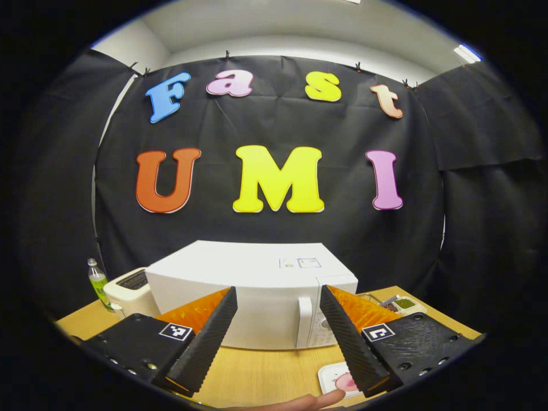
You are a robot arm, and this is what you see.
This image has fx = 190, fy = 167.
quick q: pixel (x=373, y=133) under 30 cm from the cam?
No.
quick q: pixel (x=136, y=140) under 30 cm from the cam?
No.
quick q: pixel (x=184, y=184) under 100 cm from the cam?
Yes.
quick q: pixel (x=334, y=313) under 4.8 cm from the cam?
No.
